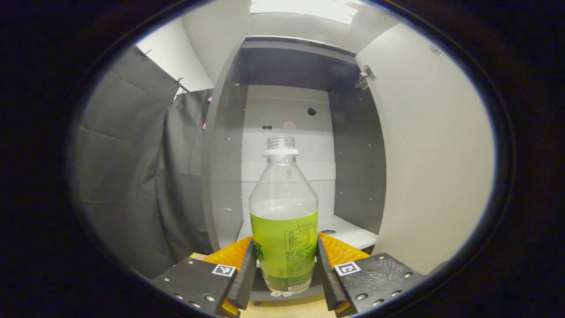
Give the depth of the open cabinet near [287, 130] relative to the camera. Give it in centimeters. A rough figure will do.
approx. 56 centimeters
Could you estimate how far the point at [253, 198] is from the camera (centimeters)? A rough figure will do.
approx. 12 centimeters
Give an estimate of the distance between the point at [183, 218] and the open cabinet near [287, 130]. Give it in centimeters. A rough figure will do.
approx. 91 centimeters
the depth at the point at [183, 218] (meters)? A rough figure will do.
approx. 0.70 meters
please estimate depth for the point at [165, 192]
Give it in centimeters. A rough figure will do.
approx. 70 centimeters
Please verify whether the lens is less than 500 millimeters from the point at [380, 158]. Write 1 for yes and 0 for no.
1
